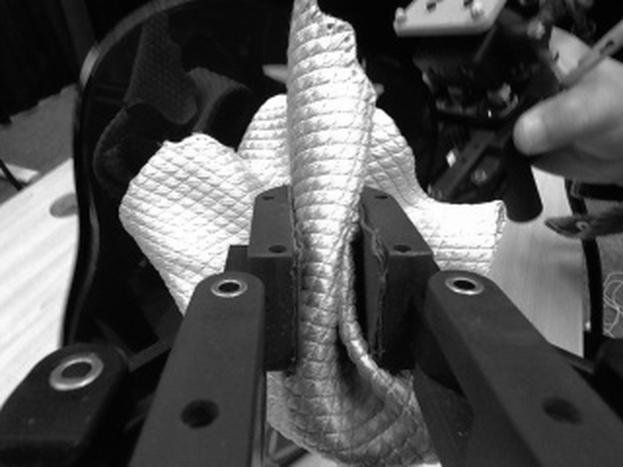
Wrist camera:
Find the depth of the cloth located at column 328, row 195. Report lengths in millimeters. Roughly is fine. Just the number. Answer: 94
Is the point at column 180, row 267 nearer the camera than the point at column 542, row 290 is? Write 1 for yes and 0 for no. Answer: 1
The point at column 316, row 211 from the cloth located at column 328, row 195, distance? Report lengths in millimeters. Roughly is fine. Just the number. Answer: 4
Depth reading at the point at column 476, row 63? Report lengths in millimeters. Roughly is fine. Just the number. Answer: 188
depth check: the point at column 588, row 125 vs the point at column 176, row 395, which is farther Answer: point at column 588, row 125
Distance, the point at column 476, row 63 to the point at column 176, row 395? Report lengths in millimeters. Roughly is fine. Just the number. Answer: 188
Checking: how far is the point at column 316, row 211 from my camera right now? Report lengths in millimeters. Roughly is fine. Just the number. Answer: 95
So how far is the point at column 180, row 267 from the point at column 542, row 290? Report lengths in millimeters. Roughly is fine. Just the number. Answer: 331
